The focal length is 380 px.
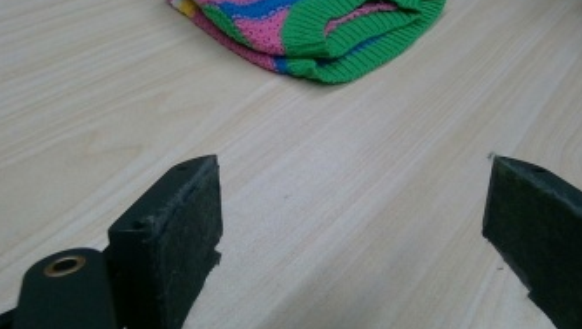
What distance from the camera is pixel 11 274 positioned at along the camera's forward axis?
142 millimetres

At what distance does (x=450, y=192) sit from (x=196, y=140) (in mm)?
123

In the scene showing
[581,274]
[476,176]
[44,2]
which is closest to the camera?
[581,274]

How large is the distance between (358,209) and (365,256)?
0.86 inches

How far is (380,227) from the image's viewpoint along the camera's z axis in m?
0.159

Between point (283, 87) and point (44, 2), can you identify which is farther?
point (44, 2)

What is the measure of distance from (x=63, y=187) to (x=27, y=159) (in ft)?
0.081

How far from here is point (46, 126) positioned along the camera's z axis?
18.4 centimetres

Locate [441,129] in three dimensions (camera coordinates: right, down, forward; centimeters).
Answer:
(8.1, -1.9, 19.6)

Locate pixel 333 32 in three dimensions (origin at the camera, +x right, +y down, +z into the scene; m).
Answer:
(0.026, -0.081, 0.227)

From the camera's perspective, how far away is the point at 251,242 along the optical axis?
0.153m

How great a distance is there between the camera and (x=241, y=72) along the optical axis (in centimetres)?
21.4

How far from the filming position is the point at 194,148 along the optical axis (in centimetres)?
18.0

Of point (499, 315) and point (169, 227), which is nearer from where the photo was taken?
point (169, 227)

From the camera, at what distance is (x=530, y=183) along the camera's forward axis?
7.8cm

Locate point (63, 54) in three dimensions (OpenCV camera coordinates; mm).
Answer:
(-125, -61, 215)

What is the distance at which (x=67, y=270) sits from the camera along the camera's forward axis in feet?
0.217

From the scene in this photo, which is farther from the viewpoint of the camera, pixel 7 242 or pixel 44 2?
pixel 44 2

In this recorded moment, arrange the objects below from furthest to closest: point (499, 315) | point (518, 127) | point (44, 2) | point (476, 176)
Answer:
1. point (44, 2)
2. point (518, 127)
3. point (476, 176)
4. point (499, 315)

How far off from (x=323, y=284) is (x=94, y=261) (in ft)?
0.308

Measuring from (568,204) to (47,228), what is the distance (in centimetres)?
17.0

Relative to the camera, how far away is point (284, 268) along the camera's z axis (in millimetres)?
147

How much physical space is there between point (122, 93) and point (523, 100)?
0.226 meters
